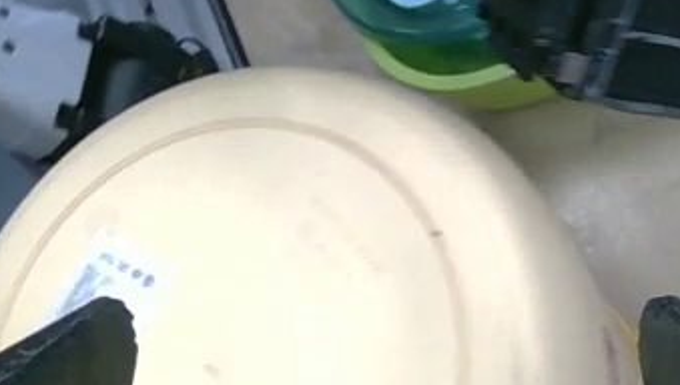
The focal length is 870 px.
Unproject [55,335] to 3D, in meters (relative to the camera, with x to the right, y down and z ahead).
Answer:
(-0.039, 0.020, 0.123)

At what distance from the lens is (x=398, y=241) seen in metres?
0.236

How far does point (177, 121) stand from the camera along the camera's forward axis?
279 mm

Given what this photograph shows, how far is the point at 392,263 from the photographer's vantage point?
234mm

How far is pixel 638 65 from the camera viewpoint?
0.271m

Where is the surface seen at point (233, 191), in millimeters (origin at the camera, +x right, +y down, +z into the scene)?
(-31, 0, 263)

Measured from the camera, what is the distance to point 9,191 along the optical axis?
2.152 ft

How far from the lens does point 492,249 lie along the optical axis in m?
0.226

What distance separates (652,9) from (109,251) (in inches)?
7.17

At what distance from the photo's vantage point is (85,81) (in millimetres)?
437

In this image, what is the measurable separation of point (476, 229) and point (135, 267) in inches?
4.10

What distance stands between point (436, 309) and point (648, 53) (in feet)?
0.372

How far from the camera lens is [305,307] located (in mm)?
240

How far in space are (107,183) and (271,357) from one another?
8.4cm

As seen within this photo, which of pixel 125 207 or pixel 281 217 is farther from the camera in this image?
pixel 125 207

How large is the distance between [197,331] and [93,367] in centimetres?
11.8

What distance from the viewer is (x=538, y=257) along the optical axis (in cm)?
22.6

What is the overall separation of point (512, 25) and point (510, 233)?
0.261ft

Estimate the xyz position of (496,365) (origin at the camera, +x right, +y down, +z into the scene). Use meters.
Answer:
(0.039, 0.043, 0.213)
